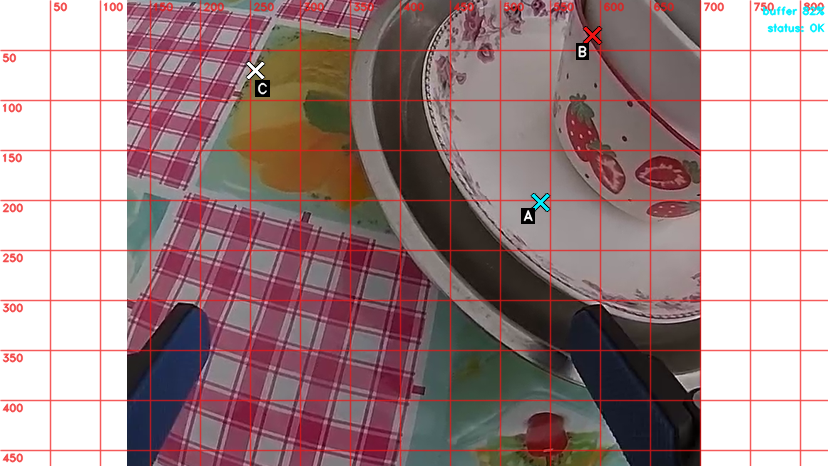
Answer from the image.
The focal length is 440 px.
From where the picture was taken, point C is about 8.5 inches away.
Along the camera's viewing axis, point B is 4.9 inches out.
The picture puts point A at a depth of 6.6 inches.
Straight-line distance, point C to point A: 6.5 inches.
